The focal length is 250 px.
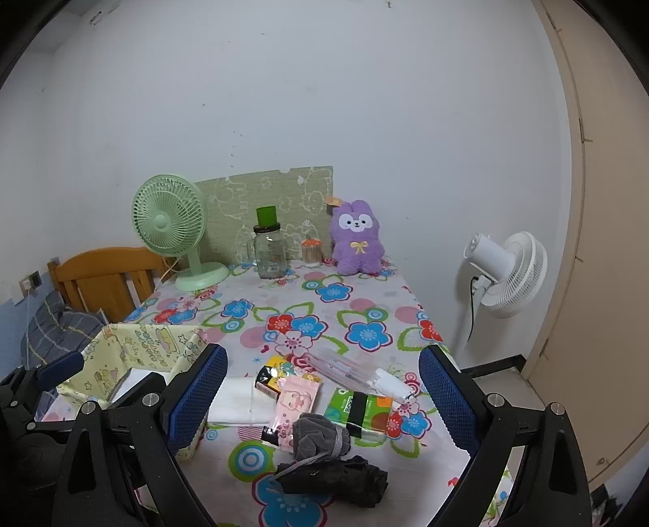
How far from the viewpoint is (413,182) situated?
0.695 m

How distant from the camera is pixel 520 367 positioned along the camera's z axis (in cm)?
103.0

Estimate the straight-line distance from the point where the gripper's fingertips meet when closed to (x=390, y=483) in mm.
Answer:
190

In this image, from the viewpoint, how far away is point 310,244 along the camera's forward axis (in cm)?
66.7

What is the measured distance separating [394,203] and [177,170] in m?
0.704

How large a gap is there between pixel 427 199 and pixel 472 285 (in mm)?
305

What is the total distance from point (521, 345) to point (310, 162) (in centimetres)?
135.6

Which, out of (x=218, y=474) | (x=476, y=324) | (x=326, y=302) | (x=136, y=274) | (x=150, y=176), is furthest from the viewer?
(x=476, y=324)

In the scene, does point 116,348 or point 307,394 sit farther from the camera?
point 116,348

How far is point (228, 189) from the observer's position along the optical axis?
69.8 cm

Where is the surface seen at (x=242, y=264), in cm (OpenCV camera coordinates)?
(-25.9, -4.5, 78.2)

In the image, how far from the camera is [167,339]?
0.978ft

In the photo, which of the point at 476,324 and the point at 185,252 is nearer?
the point at 185,252

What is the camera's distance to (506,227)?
0.746m

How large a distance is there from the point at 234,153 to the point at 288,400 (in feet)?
2.249

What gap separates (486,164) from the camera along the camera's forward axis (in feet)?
2.160

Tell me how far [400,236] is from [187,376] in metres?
0.766

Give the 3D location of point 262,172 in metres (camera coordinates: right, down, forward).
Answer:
(-0.178, -0.314, 0.681)

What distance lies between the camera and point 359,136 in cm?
64.1

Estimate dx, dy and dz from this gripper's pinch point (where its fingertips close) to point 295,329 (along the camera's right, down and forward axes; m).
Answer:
(-0.051, 0.057, 0.318)

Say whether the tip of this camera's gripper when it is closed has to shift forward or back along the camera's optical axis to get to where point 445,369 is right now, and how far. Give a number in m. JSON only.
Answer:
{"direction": "back", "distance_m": 0.040}

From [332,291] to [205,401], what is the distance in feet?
1.629

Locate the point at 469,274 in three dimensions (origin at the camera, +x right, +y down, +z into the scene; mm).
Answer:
(552, -14, 821)

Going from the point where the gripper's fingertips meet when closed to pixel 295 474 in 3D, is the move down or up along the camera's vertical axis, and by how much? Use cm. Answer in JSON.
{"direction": "down", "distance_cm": 14.0}

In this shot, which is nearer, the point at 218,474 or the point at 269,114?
the point at 218,474

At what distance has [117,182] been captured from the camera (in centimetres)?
64.6

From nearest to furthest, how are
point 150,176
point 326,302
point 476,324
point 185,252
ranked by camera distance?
point 326,302 → point 185,252 → point 150,176 → point 476,324
